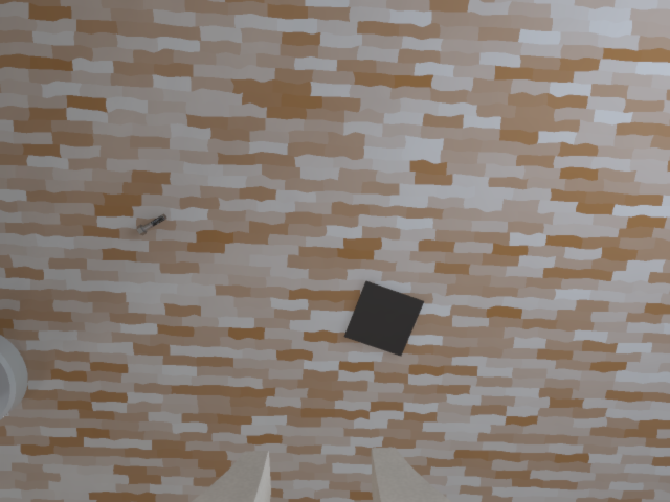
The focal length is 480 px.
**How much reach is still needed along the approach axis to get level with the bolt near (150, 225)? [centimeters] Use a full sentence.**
For the fingertips to be even with the bolt near (150, 225), the arm must advance 28.0 centimeters.

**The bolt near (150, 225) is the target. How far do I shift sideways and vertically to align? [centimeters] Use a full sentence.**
To point right at the bolt near (150, 225), I need to shift 14.6 centimeters to the left and 2.5 centimeters up.

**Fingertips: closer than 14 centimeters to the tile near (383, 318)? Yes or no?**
No.

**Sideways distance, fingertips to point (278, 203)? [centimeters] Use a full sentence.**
Seen from the wrist camera, point (278, 203) is offset from the fingertips by 4.0 centimeters to the left.

